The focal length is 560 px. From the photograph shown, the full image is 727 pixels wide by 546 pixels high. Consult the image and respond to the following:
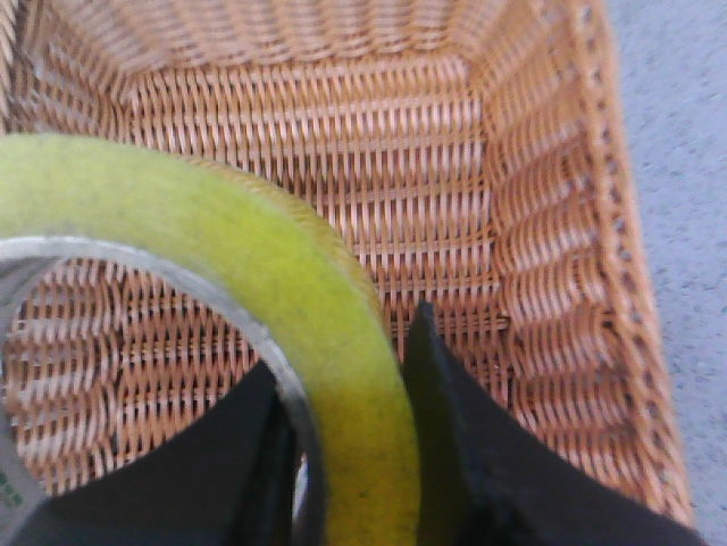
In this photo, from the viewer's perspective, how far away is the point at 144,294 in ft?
0.833

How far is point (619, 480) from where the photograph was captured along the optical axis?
0.644 ft

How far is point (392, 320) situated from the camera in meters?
0.250

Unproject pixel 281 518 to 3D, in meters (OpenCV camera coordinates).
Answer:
(-0.013, 0.041, 0.085)

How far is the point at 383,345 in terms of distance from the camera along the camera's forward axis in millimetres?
92

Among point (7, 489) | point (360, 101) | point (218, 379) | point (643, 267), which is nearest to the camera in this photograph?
point (7, 489)

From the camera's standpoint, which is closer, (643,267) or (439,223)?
(643,267)

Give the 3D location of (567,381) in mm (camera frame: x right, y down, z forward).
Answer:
(79, 52, 217)

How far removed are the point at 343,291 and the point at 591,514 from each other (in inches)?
1.79

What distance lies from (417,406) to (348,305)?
0.095 ft

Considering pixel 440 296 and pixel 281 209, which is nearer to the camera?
pixel 281 209

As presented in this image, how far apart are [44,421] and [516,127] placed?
0.735 feet

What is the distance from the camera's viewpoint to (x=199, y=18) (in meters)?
0.257

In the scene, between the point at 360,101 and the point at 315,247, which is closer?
the point at 315,247

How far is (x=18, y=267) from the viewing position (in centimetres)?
10.9

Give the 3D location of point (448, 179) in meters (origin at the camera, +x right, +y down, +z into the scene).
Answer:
(0.039, -0.032, 0.263)

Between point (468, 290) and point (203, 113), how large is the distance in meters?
0.152

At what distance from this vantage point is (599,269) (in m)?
0.206

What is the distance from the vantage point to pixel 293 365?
0.089m

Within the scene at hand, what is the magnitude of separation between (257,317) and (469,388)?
3.8cm

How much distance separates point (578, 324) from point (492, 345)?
0.144 feet

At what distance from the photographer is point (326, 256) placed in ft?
0.295

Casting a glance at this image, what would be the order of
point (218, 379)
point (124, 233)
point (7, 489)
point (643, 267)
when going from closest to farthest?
point (124, 233)
point (7, 489)
point (643, 267)
point (218, 379)
